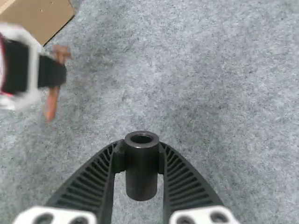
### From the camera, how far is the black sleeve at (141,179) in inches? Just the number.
4.5

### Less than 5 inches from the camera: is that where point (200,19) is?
No.

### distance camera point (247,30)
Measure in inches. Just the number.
10.3

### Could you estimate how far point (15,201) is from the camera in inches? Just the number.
8.9

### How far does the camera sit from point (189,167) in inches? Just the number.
4.0

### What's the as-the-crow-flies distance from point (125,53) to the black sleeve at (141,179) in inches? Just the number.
7.7

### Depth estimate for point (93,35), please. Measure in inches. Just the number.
11.4

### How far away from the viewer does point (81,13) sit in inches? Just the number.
12.0

